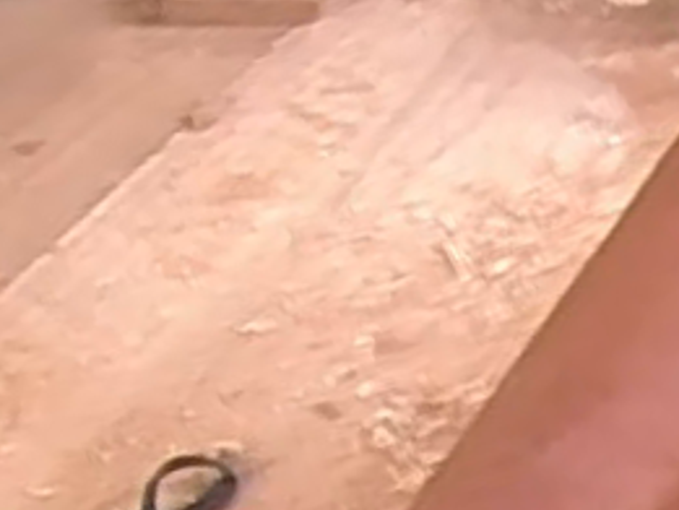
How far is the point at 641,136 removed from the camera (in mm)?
687

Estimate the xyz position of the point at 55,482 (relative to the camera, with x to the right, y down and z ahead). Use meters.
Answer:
(-0.086, 0.069, 0.518)

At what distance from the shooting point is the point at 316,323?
58.7cm

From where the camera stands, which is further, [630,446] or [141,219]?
[141,219]

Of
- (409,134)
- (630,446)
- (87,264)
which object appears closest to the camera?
(630,446)

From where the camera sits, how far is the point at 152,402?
1.806 feet

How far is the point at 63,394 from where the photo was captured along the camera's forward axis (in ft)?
1.791

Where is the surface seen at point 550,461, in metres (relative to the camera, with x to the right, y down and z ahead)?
(0.039, 0.039, 0.328)

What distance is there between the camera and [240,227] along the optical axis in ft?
2.018

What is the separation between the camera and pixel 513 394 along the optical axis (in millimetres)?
343

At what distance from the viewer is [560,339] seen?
1.124 ft

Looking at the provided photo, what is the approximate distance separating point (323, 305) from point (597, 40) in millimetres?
213

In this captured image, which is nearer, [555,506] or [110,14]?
[555,506]

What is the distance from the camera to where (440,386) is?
0.569 metres

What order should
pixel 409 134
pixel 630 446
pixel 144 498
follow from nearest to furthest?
1. pixel 630 446
2. pixel 144 498
3. pixel 409 134

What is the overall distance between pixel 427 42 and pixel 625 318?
1.302 feet

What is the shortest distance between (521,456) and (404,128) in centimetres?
35.2

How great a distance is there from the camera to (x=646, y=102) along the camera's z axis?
2.323 ft

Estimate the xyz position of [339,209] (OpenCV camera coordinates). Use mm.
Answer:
(0, -17, 632)

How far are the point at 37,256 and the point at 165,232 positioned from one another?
4.8 centimetres

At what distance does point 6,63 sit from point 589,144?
22.8 centimetres

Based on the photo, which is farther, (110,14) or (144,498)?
(110,14)

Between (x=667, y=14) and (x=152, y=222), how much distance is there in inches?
10.63
